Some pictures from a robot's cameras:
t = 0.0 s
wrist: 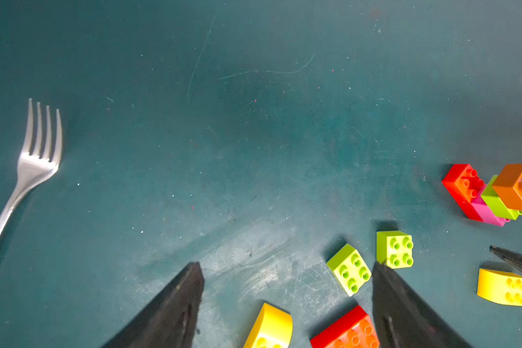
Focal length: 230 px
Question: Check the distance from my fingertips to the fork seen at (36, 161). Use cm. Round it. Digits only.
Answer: 22

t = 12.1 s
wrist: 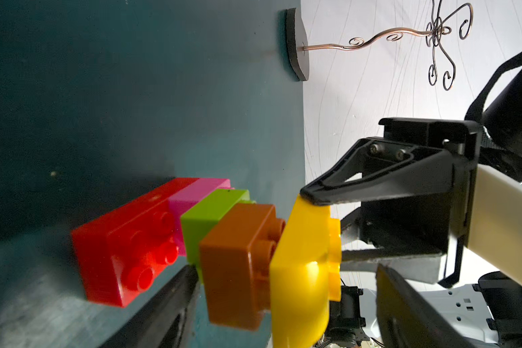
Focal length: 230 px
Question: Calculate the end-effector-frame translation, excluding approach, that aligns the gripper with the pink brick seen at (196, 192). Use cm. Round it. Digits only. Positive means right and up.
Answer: [-5, 2]

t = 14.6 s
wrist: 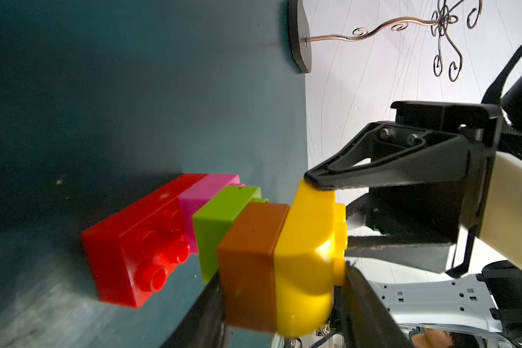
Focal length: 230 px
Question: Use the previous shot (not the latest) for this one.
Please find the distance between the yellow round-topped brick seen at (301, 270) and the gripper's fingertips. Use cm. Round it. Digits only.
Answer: 3

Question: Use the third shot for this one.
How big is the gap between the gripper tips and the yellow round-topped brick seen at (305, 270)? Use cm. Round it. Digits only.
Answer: 3

